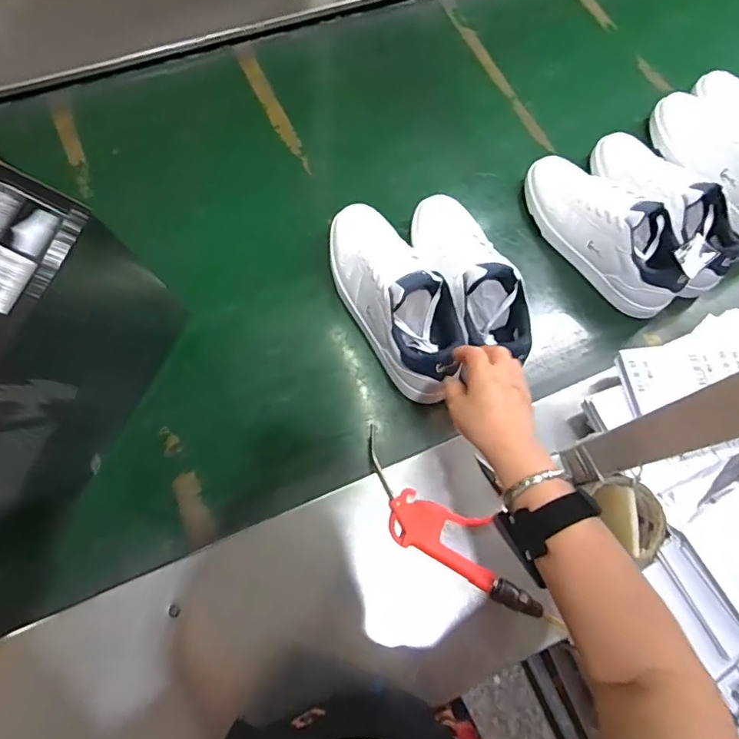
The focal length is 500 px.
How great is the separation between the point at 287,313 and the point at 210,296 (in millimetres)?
103

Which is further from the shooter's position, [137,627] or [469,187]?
[469,187]

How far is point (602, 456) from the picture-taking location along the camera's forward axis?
0.51m

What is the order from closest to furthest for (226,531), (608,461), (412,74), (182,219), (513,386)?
1. (513,386)
2. (608,461)
3. (226,531)
4. (182,219)
5. (412,74)

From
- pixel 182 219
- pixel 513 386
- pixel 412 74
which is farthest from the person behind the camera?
pixel 412 74

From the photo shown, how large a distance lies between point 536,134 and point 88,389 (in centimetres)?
72.8

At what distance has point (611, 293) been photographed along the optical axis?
0.69 metres

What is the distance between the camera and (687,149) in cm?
76.0

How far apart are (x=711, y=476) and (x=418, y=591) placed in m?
0.37

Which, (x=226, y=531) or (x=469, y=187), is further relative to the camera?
(x=469, y=187)

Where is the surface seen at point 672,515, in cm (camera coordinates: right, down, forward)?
(34.2, 16.4, 57.5)

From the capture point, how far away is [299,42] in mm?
854

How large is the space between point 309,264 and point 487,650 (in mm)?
530

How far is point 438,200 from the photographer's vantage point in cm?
68.9

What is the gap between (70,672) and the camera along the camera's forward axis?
0.50m

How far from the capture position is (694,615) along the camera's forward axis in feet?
1.79

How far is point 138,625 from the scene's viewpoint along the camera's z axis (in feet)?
1.70

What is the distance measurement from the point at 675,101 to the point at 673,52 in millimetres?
167

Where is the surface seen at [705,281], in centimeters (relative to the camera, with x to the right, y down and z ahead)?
(45.2, -11.9, 67.9)

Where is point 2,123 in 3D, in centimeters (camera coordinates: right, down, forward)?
(-54.0, -36.3, 73.3)

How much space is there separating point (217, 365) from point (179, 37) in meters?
0.61

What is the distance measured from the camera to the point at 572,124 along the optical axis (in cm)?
82.8
